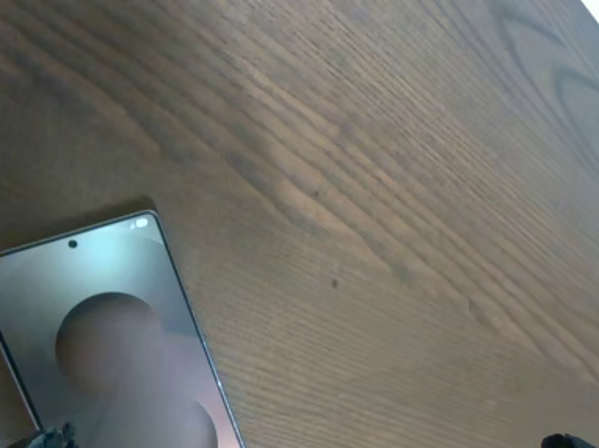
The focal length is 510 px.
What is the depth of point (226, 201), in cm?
26.5
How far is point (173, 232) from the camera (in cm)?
24.8
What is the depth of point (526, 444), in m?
0.41
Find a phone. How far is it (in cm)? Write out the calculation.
Location: (79, 292)
Opposite edges: (42, 427), (212, 363)
Size in the image = √((212 − 42)² + (427 − 363)²) = 182 px
True size ≈ 7.5 cm
Distance from the camera = focal length × true size ÷ size in the image = 510 × 7.5 ÷ 182 = 21.0 cm
